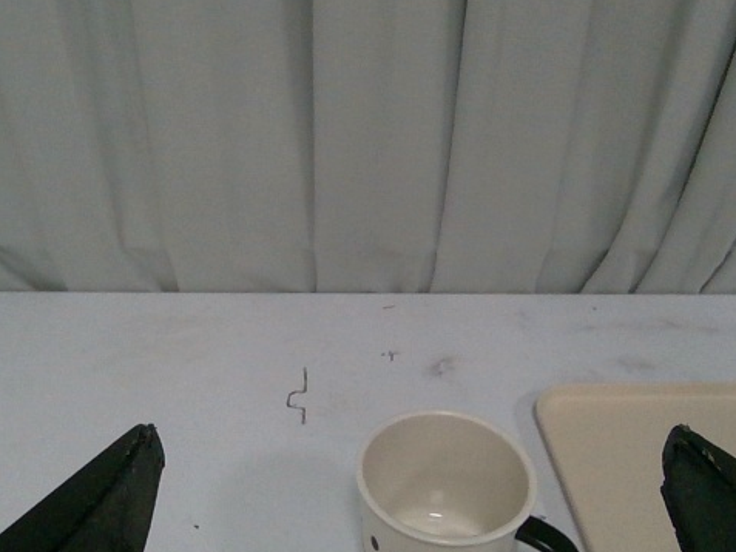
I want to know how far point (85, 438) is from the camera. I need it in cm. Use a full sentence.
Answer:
Measured from the camera, point (85, 438) is 45.3 centimeters away.
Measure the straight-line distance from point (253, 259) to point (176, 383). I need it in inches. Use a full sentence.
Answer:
In the real scene, point (253, 259) and point (176, 383) are separated by 6.0 inches, point to point.
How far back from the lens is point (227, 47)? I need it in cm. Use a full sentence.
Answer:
The z-distance from the camera to point (227, 47) is 48.8 centimeters.
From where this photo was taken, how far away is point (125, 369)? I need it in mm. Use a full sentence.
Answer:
The distance between the lens and point (125, 369) is 529 millimeters.
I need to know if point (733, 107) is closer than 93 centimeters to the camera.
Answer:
yep
